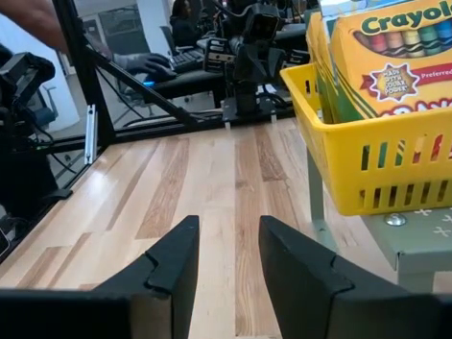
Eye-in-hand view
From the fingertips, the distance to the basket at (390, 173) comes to nine centimetres.
